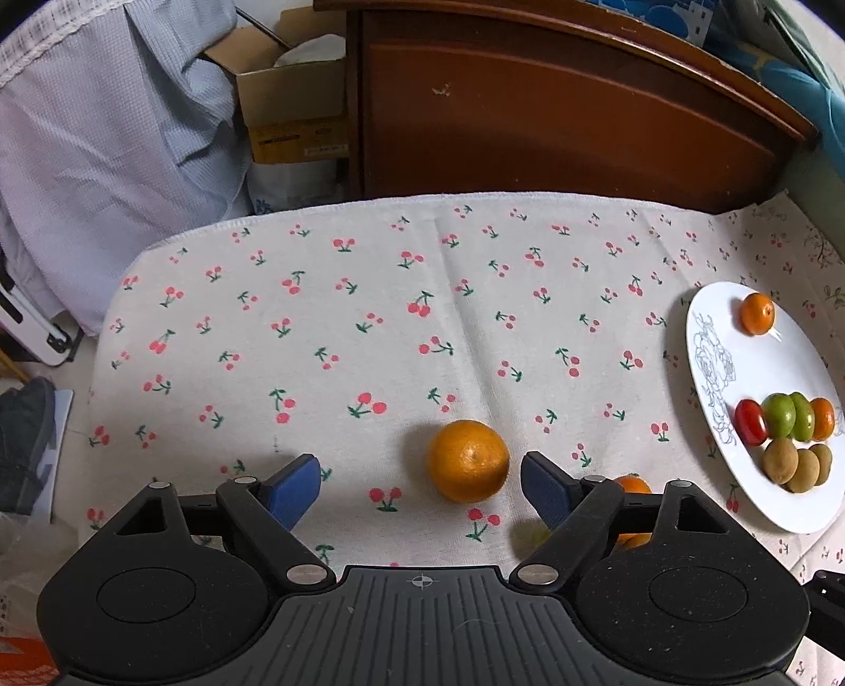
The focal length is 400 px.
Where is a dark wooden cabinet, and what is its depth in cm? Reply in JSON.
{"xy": [555, 116], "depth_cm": 26.7}
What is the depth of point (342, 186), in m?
0.473
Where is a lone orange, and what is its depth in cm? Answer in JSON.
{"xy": [468, 460], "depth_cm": 15.1}
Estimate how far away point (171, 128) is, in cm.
31.4
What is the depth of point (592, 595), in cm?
5.2
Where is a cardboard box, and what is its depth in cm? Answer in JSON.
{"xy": [285, 111], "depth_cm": 36.3}
